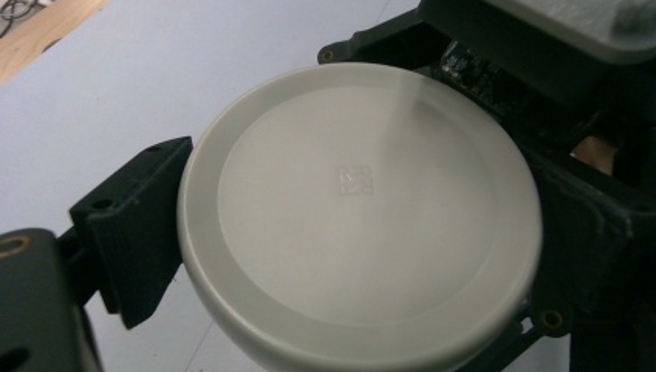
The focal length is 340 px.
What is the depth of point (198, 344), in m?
0.20
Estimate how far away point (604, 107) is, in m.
0.09
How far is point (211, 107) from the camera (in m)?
0.30
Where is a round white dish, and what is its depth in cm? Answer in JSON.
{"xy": [359, 213], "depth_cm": 7.2}
